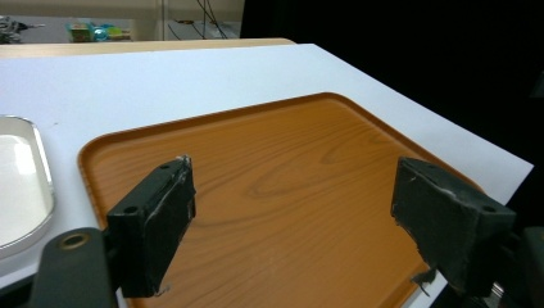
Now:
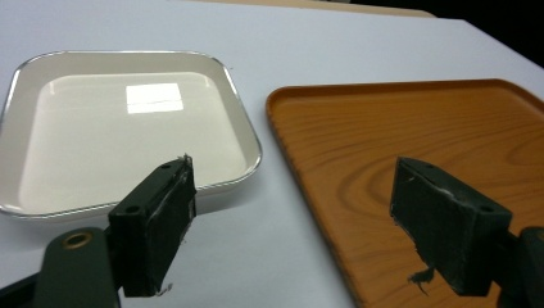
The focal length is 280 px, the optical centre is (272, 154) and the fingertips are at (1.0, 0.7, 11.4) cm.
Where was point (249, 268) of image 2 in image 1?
out of view
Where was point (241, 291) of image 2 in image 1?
out of view
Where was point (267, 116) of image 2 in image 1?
[78, 167]
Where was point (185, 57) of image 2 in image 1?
out of view
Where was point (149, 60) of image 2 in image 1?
out of view
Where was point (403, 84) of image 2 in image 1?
[235, 110]
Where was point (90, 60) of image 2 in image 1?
out of view
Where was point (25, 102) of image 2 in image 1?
out of view
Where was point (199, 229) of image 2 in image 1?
out of view
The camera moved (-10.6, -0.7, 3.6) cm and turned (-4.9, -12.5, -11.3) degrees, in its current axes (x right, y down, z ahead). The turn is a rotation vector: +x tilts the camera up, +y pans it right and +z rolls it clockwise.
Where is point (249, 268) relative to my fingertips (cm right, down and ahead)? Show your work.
Same point in image 1: out of view, so can't triangulate
Estimated depth: about 16.0 cm
Right of the camera = (x - centre x) * depth / focal length = (249 - 272) * 16.0 / 280 = -1.3 cm
Down from the camera = (y - centre y) * depth / focal length = (268 - 154) * 16.0 / 280 = 6.5 cm
From the fingertips = (right, down, depth) - fingertips = (-1.3, 6.5, 16.0) - (1.0, 0.7, 11.4) = (-2.3, 5.8, 4.6) cm
Would closing now pinch that exact spot? no
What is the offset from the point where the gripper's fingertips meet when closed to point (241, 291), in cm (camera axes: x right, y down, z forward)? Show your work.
Same point in image 1: out of view, so can't triangulate
Estimated depth: about 15.1 cm
Right of the camera = (x - centre x) * depth / focal length = (241 - 272) * 15.1 / 280 = -1.7 cm
Down from the camera = (y - centre y) * depth / focal length = (291 - 154) * 15.1 / 280 = 7.4 cm
From the fingertips = (right, down, depth) - fingertips = (-1.7, 7.4, 15.1) - (1.0, 0.7, 11.4) = (-2.7, 6.7, 3.7) cm
Would closing now pinch that exact spot? no
